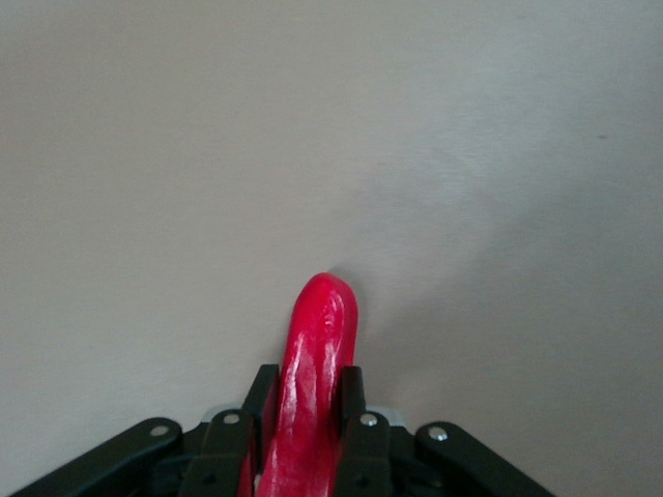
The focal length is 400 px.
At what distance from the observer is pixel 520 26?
0.207 metres

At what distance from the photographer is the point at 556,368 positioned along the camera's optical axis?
0.178 m

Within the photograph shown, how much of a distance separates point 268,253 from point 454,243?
8.7 cm

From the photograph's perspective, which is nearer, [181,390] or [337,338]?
[337,338]

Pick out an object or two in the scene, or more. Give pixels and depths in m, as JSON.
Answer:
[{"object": "chili pepper", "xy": [312, 384], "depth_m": 0.150}]

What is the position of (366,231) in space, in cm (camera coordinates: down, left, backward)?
(-1.0, -1.5, -18.8)

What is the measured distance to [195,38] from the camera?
20.6cm

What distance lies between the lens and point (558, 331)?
181mm

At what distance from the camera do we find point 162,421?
11.2 centimetres

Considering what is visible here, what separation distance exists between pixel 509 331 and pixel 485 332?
0.011m

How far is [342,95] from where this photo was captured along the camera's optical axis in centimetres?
20.0

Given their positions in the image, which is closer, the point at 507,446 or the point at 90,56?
the point at 507,446

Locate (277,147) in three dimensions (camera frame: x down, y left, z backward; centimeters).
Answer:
(-5.1, 2.8, -19.6)

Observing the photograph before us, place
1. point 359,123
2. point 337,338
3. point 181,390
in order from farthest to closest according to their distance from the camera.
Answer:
1. point 359,123
2. point 181,390
3. point 337,338

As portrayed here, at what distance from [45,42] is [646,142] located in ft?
1.010

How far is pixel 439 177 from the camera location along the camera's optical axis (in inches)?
7.59

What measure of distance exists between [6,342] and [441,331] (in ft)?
0.647

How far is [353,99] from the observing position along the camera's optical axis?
200mm
